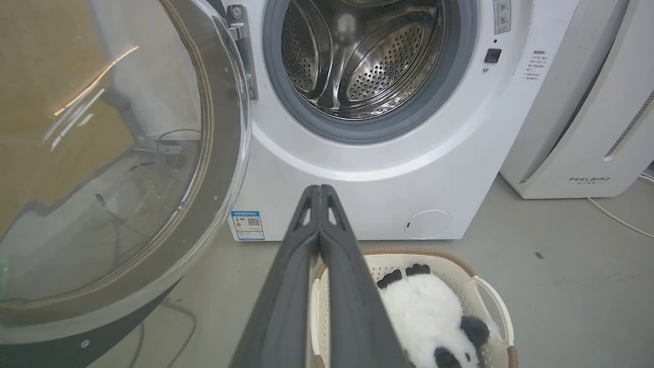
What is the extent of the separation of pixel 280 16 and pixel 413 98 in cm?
27.4

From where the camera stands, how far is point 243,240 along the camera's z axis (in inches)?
25.68

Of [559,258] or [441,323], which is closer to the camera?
[441,323]

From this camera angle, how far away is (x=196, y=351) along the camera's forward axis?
1.571 ft

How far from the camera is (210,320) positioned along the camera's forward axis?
1.729 feet

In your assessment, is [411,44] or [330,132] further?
[411,44]

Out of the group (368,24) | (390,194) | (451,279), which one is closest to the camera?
(451,279)

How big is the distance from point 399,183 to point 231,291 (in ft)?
1.507

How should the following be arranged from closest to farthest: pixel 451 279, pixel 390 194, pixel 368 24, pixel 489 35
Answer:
pixel 489 35
pixel 451 279
pixel 390 194
pixel 368 24

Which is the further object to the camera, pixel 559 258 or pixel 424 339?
pixel 559 258

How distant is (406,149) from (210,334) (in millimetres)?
554

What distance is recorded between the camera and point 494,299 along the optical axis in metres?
0.395

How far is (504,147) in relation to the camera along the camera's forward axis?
48.5 cm

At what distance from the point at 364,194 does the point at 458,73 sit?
0.962 feet

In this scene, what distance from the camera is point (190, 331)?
50.8 centimetres

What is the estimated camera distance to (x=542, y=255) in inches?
25.75

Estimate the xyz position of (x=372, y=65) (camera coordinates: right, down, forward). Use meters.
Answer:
(0.143, -0.337, 0.745)

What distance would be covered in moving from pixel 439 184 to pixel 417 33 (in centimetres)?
45.1

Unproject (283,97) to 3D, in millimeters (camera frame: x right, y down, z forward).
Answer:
(-74, -143, 445)

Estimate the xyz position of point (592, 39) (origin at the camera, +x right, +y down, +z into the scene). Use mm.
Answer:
(644, -332, 548)

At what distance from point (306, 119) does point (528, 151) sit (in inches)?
29.99

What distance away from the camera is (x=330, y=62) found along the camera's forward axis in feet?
2.458

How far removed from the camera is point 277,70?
1.366 ft
